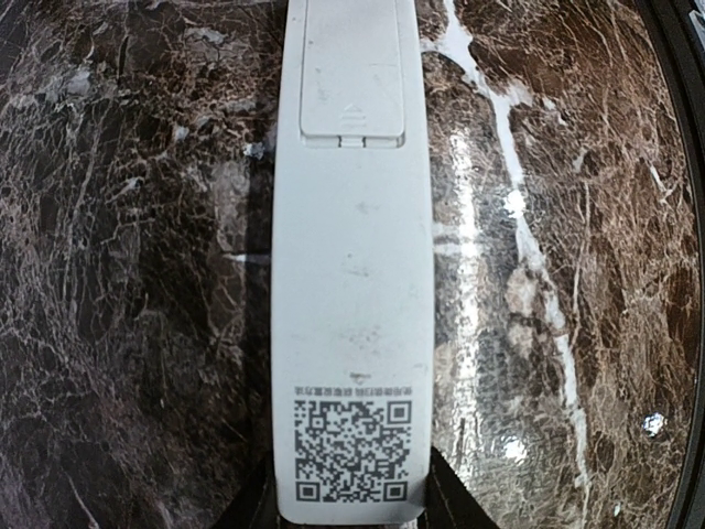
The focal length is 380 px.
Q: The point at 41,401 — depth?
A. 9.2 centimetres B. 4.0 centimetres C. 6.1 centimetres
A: A.
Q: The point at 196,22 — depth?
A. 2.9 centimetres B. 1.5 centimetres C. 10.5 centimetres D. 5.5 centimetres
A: C.
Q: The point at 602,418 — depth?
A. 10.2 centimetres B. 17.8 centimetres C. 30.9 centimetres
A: A.
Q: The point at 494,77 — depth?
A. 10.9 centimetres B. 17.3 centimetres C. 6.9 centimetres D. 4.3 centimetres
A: A.
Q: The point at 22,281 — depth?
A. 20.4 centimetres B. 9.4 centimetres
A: B.
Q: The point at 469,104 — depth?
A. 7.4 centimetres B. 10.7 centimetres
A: B.
